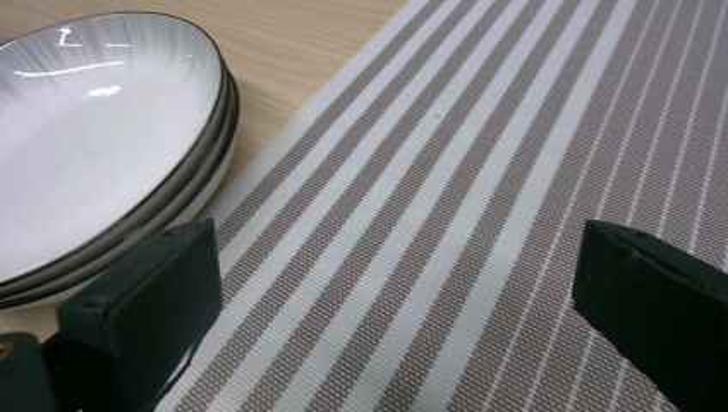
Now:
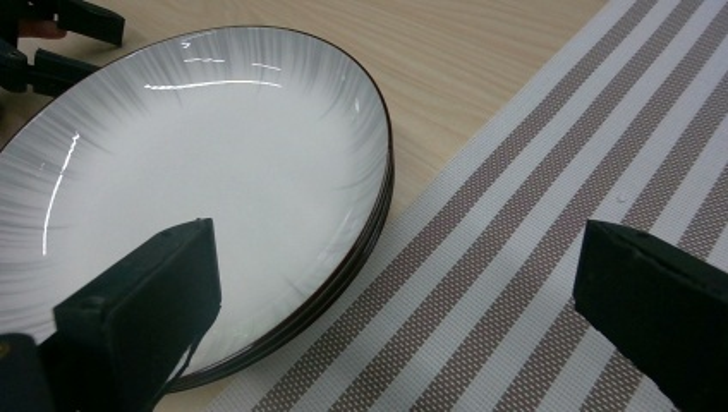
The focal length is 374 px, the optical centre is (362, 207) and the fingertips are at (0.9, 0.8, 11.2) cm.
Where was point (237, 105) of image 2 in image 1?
[112, 85]
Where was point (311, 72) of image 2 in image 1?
[171, 49]
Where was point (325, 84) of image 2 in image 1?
[182, 58]
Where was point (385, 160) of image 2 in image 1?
[230, 110]
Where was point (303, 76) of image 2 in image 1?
[165, 53]
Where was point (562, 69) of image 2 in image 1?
[396, 28]
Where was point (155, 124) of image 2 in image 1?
[31, 109]
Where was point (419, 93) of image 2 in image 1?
[279, 61]
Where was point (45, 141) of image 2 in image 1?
out of view
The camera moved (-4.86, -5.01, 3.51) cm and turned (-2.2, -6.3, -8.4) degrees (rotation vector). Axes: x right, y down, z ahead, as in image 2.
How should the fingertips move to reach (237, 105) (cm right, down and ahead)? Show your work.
Match in image 1: (112, 85)
Lens distortion: small
Corrected for the turn = (112, 85) rotated by (2.2, 6.3, 8.4) degrees = (184, 46)
Disparity in y = 46 - 105 = -59 px
Pixels from centre = 46 - 207 = -161 px
Depth = (focal length * move down - pixels from centre * move ahead) / disparity = (374 * (-5.01) - (-161) * 3.51) / (-59) = (-1873.74 - (-565.11)) / (-59) = -1308.63 / (-59) = 22.2 cm
Right of the camera = (x - centre x) * depth / focal length = (237 - 362) * 22.2 / 374 = -7.4 cm
Down from the camera = (y - centre y) * depth / focal length = (105 - 207) * 22.2 / 374 = -6.1 cm
From the fingertips = (right, down, depth) - fingertips = (-7.4, -6.1, 22.2) - (0.9, 0.8, 11.2) = (-8.3, -6.9, 11.0) cm
Between the fingers? no
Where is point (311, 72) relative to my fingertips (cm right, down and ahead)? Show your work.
Match in image 1: (171, 49)
Lens distortion: small
Corrected for the turn = (171, 49) rotated by (2.2, 6.3, 8.4) degrees = (242, 17)
Disparity in x = 242 - 311 = -69 px
Pixels from centre = 242 - 362 = -120 px
Depth = (focal length * move right - pixels from centre * move ahead) / disparity = (374 * (-4.86) - (-120) * 3.51) / (-69) = (-1817.64 - (-421.2)) / (-69) = -1396.44 / (-69) = 20.2 cm
Right of the camera = (x - centre x) * depth / focal length = (311 - 362) * 20.2 / 374 = -2.8 cm
Down from the camera = (y - centre y) * depth / focal length = (72 - 207) * 20.2 / 374 = -7.3 cm
From the fingertips = (right, down, depth) - fingertips = (-2.8, -7.3, 20.2) - (0.9, 0.8, 11.2) = (-3.7, -8.1, 9.0) cm
Between the fingers? no
